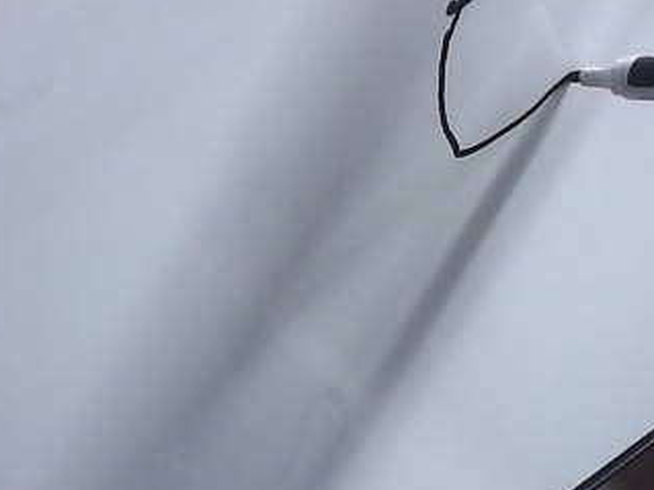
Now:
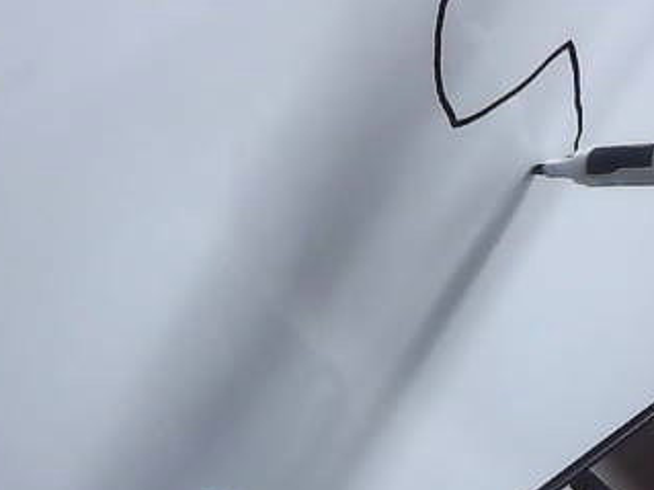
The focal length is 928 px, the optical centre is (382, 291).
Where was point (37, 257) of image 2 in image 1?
[48, 285]
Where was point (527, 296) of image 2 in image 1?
[529, 322]
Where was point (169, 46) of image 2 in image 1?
[179, 79]
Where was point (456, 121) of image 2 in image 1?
[459, 151]
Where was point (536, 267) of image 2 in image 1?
[538, 294]
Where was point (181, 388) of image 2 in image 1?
[186, 413]
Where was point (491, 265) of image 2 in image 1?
[493, 292]
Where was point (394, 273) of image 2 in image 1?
[398, 300]
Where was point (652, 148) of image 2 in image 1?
moved
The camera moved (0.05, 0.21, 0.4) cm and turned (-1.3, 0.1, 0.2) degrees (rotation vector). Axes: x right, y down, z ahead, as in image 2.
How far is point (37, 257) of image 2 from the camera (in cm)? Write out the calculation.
Same point in image 1: (48, 285)
Lens distortion: small
Without the rotation = (48, 285) rotated by (1.3, -0.1, -0.2) degrees = (46, 265)
Shift in x = 46 − 37 = 9 px, too small to triangulate
Depth by eye ≈ 25.5 cm
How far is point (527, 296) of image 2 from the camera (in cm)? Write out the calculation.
Same point in image 1: (529, 322)
Lens distortion: small
Without the rotation = (529, 322) rotated by (1.3, -0.1, -0.2) degrees = (527, 300)
Shift in y = 300 − 296 = 4 px, too small to triangulate
Depth by eye ≈ 41.3 cm
